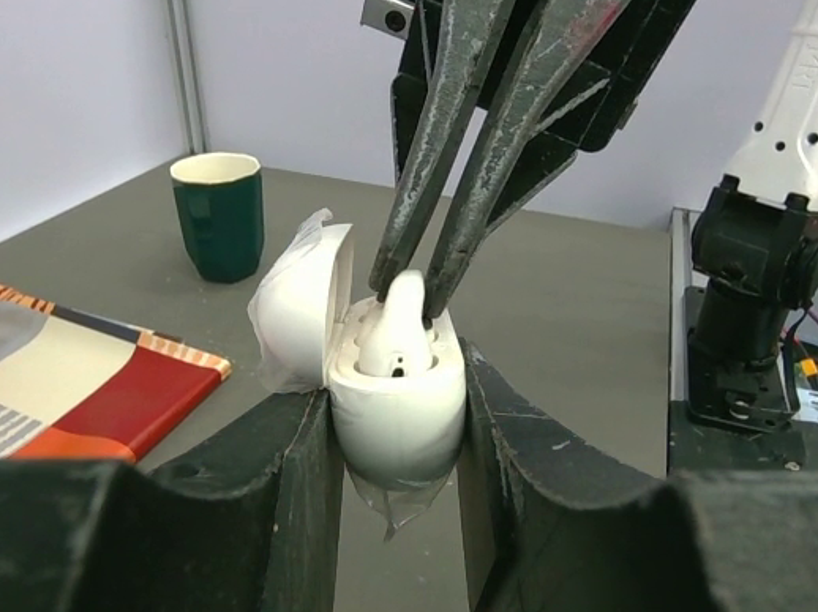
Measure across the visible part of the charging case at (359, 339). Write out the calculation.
True span ≈ 4.7 cm
Opposite edges: (289, 250), (456, 460)
Apparent span = √((456 - 289)² + (460 - 250)²) = 268 px
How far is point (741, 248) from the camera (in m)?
0.442
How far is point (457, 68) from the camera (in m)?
0.112
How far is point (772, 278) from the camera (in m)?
0.431
